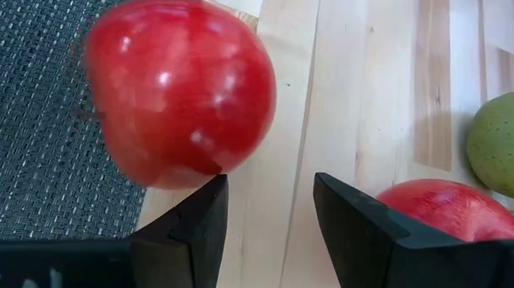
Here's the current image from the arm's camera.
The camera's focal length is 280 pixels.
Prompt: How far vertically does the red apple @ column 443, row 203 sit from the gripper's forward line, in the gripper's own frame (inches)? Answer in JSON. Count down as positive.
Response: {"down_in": 0.6}

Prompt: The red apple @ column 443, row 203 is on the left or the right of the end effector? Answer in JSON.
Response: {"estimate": "right"}

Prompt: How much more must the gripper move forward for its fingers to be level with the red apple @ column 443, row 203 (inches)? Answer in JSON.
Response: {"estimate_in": 0.5}

